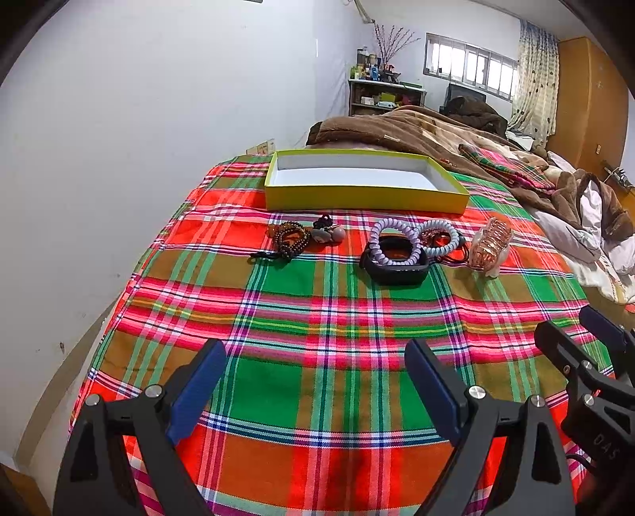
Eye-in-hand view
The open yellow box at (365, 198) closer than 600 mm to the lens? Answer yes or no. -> yes
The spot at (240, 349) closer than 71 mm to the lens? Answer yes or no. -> no
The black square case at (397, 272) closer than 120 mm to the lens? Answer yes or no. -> no
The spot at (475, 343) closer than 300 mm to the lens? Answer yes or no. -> yes
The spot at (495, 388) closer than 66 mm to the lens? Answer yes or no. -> no
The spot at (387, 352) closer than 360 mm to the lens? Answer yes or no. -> yes
